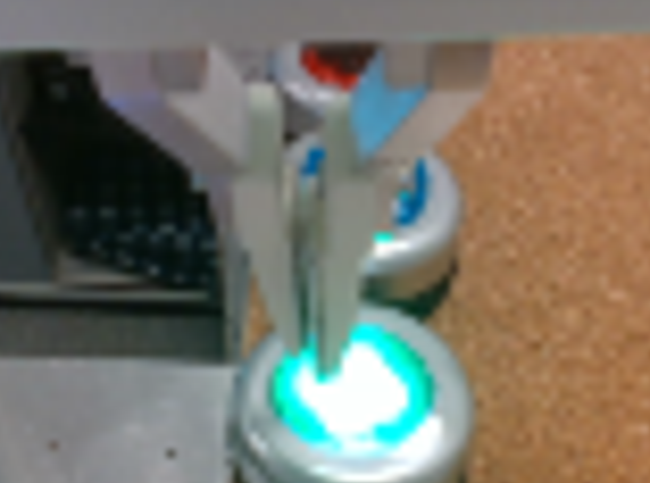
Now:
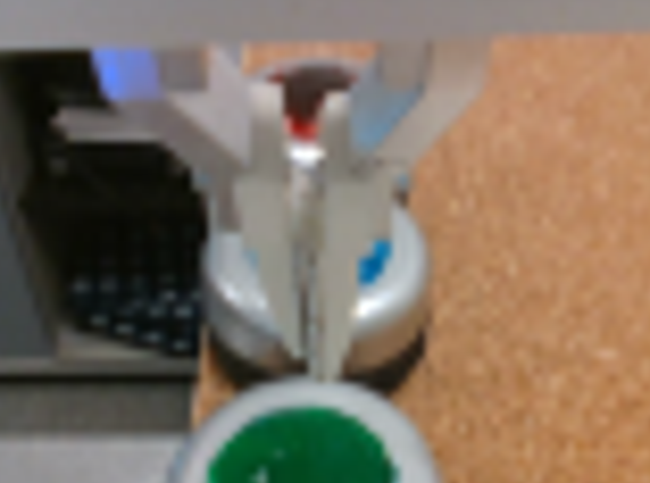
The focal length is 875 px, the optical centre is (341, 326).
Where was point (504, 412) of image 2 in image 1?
[523, 340]
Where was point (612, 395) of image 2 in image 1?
[620, 330]
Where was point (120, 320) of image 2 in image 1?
[119, 249]
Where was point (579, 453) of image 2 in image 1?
[589, 379]
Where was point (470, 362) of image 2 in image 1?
[493, 295]
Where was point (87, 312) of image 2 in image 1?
[86, 238]
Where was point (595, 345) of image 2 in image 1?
[606, 285]
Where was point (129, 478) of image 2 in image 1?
[140, 400]
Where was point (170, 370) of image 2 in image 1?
[167, 301]
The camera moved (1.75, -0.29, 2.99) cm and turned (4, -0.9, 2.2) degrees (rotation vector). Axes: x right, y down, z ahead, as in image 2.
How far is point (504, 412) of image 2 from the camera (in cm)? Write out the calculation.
In image 1: (523, 340)
Lens distortion: small
Corrected for the turn = (523, 340) rotated by (-4, 0.9, -2.2) degrees = (540, 394)
Shift in x = 540 − 504 = 36 px
Pixels from centre = 540 − 341 = 199 px
Depth = (focal length × move right − pixels from centre × move ahead) / shift = (875 × 1.75 − 199 × 2.99) / 36 = (1531.25 − 595.01) / 36 = 936.24 / 36 = 26.0 cm
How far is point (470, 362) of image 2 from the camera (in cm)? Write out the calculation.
In image 1: (493, 295)
Lens distortion: small
Corrected for the turn = (493, 295) rotated by (-4, 0.9, -2.2) degrees = (507, 350)
Shift in x = 507 − 470 = 37 px
Pixels from centre = 507 − 341 = 166 px
Depth = (focal length × move right − pixels from centre × move ahead) / shift = (875 × 1.75 − 166 × 2.99) / 37 = (1531.25 − 496.34) / 37 = 1034.91 / 37 = 28.0 cm
